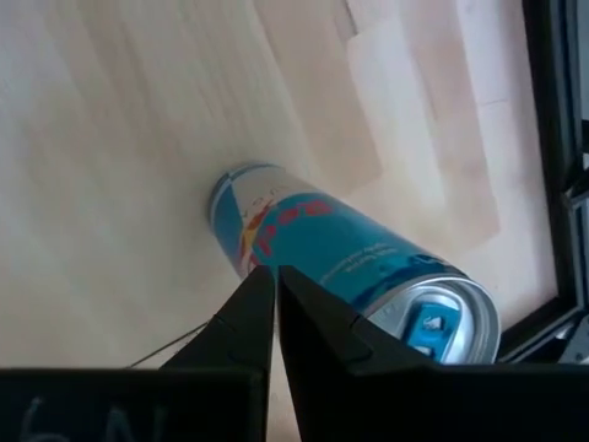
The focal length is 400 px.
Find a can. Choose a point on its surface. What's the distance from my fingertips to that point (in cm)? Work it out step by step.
Where the fingertips would meet: at (282, 285), depth ~ 10.9 cm
Can: at (284, 225), depth ~ 16.1 cm
Ahead = object depth - fingertip depth = 16.1 - 10.9 = 5.2 cm
Right of the fingertips ~ 0.6 cm
Down from the fingertips ~ -1.6 cm
Straight-line distance = sqrt(ahead**2 + right**2 + down**2) = sqrt(5.2**2 + 0.6**2 + (-1.6)**2) = 5.5 cm
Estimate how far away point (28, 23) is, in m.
0.16
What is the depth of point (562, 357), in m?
0.41
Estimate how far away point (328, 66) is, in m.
0.25
